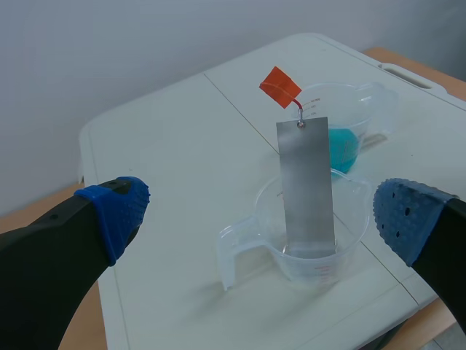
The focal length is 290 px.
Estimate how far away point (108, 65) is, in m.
0.648
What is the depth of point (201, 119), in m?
0.491
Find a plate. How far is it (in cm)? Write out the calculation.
Pixel: (306, 183)
Edge pixels: (281, 190), (332, 186)
Size in pixels = √((332 − 281)² + (190 − 186)²) = 51 px
Physical size ≈ 4.5 cm
Distance = focal length × physical size / size in pixels = 290 × 4.5 / 51 = 25.6 cm
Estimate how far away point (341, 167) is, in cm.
36.0
